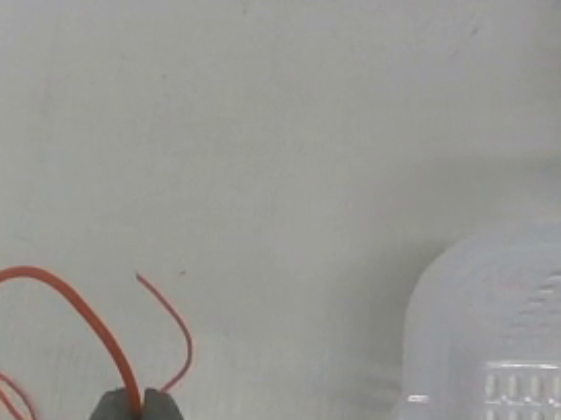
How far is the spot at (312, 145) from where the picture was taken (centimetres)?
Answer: about 40 centimetres
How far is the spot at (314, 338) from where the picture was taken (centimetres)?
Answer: about 38 centimetres
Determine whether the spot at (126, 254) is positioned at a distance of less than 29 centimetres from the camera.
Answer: no
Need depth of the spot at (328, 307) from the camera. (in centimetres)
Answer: about 38 centimetres
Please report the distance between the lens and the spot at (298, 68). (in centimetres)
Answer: about 41 centimetres
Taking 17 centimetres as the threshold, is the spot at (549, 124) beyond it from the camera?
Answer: yes
